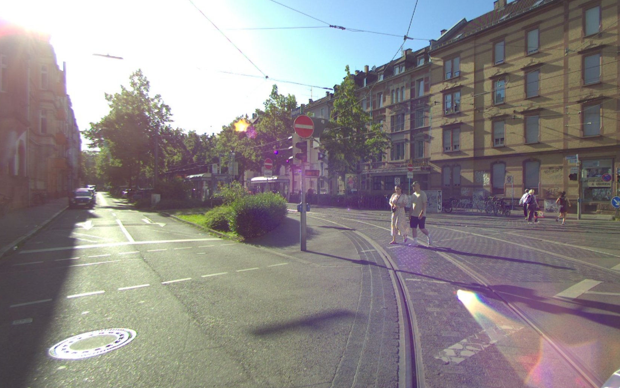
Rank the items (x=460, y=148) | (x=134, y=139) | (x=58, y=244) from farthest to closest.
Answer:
1. (x=134, y=139)
2. (x=460, y=148)
3. (x=58, y=244)

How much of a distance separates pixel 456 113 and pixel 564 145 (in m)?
11.3

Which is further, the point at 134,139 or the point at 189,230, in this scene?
the point at 134,139

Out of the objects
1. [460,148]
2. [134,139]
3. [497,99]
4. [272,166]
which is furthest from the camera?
[134,139]

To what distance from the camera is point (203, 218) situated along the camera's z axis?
1778 centimetres

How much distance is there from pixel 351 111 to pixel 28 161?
93.8ft

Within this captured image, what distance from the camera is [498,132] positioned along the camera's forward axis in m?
34.6

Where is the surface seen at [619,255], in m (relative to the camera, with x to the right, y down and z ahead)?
(7.01, 1.33, 8.27)

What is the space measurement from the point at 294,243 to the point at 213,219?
7026 mm

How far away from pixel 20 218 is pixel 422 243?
699 inches

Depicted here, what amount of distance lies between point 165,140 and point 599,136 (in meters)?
46.5

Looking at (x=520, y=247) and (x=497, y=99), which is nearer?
(x=520, y=247)

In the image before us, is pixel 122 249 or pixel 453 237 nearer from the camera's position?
pixel 122 249

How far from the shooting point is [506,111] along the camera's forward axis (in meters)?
33.5

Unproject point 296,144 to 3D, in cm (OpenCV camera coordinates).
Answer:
(-168, -585, 4576)

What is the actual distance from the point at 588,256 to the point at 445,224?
7632mm

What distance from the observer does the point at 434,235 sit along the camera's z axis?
11.6 m

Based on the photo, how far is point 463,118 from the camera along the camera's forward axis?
1478 inches

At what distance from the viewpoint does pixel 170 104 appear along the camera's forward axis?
5205cm

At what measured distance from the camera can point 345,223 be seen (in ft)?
51.2

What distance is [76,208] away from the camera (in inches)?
1039

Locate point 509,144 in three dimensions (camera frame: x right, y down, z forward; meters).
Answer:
(18.16, -4.34, 33.40)

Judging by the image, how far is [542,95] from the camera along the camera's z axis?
101 feet
